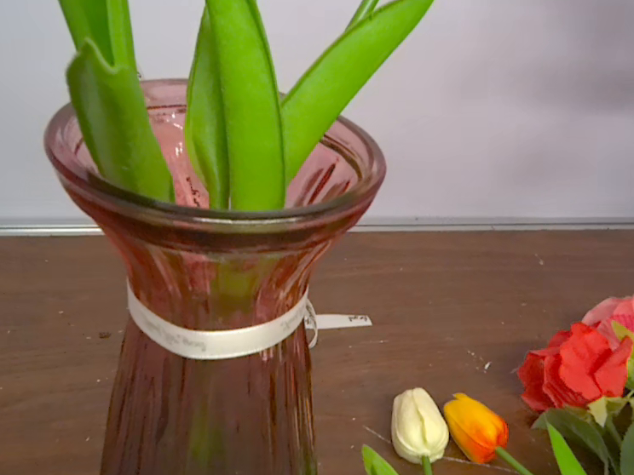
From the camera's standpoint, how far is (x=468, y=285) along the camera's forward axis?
1.773 ft

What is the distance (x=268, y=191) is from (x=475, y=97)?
1.480 ft

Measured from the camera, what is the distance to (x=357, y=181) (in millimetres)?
166

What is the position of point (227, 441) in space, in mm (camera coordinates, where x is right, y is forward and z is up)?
(-30, 199, -67)

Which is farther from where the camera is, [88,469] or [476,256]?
[476,256]

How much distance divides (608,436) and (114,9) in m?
0.367

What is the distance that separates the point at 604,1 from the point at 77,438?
1.924ft

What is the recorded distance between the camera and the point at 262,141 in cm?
18.4

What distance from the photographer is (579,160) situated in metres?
0.662

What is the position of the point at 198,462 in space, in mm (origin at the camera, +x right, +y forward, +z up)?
(-40, 200, -74)

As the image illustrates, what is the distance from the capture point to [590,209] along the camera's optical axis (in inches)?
27.86

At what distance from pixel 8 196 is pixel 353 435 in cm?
36.3

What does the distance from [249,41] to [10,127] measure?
15.45 inches

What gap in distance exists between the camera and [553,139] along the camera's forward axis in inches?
25.09

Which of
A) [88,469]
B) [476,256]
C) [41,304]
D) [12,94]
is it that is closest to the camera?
[88,469]

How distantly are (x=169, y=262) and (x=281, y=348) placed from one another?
5.4cm

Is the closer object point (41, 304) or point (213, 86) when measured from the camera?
point (213, 86)

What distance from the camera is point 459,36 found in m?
0.548

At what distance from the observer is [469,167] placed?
629mm

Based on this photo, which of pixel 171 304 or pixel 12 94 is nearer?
pixel 171 304

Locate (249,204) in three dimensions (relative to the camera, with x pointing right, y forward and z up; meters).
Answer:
(-0.021, 0.190, 0.009)

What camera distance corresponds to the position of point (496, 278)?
1.822ft

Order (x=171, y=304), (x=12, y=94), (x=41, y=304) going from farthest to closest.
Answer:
(x=12, y=94) → (x=41, y=304) → (x=171, y=304)
